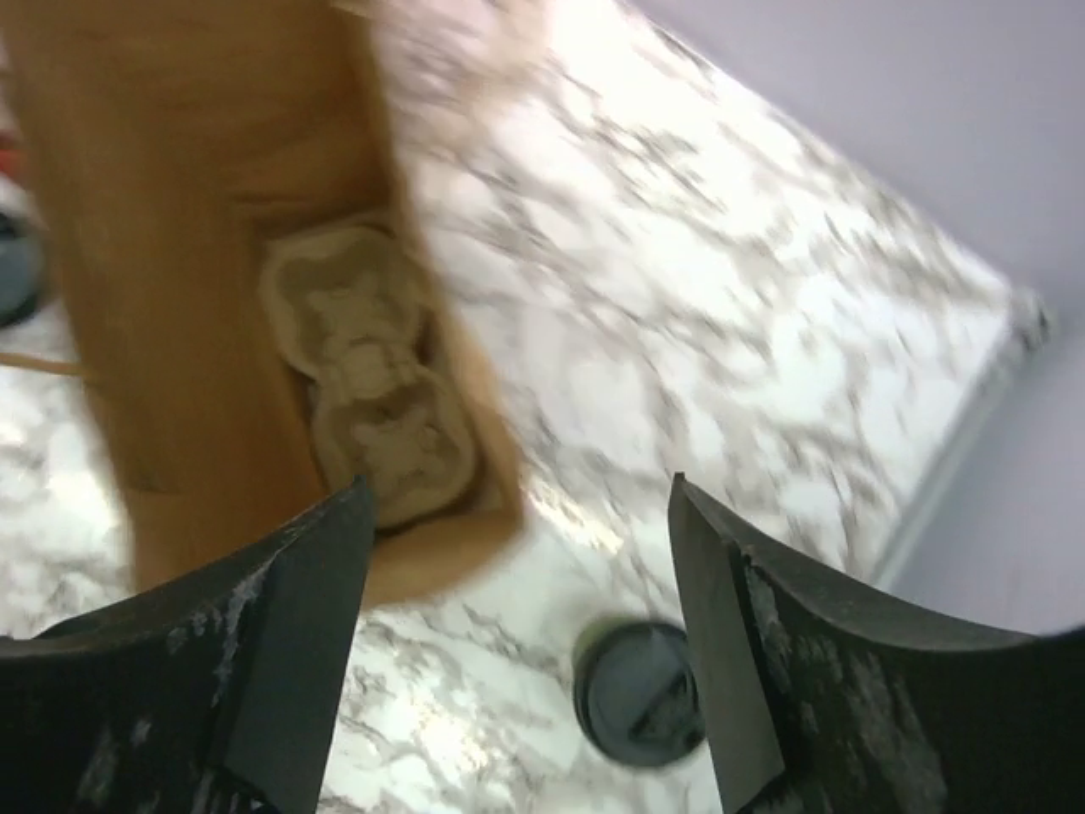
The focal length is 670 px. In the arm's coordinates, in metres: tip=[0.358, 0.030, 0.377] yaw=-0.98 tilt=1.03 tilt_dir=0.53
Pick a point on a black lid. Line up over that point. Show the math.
Black lid: at (634, 694)
Going straight down, the gripper lands at: (507, 503)
Offset right in the picture ≈ 0.082 m
Offset up in the picture ≈ -0.109 m
Picture right, in the arm's axes = (cos(yaw), sin(yaw)) = (cos(-0.98), sin(-0.98)) = (0.557, -0.830)
Picture up, in the arm's axes = (-sin(yaw), cos(yaw)) = (0.830, 0.557)
Move = offset right × picture right + offset up × picture up = 0.082 × (0.557, -0.830) + (-0.109) × (0.830, 0.557) = (-0.045, -0.129) m
Goal = tip + move = (0.358, 0.030) + (-0.045, -0.129) = (0.313, -0.099) m
Length of the move = √((-0.045)² + (-0.129)²) = 0.137 m
Lined up before the move (within 0.02 m)? 0.137 ≥ 0.02, so no
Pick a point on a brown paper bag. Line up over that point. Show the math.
Brown paper bag: at (197, 131)
Going straight down, the gripper lands at: (507, 503)
Offset right in the picture ≈ -0.166 m
Offset up in the picture ≈ 0.204 m
Picture right, in the arm's axes = (cos(yaw), sin(yaw)) = (cos(-0.98), sin(-0.98)) = (0.557, -0.830)
Picture up, in the arm's axes = (-sin(yaw), cos(yaw)) = (0.830, 0.557)
Move = offset right × picture right + offset up × picture up = -0.166 × (0.557, -0.830) + 0.204 × (0.830, 0.557) = (0.077, 0.251) m
Goal = tip + move = (0.358, 0.030) + (0.077, 0.251) = (0.435, 0.281) m
Length of the move = √(0.077² + 0.251²) = 0.263 m
Lined up before the move (within 0.02 m)? 0.263 ≥ 0.02, so no
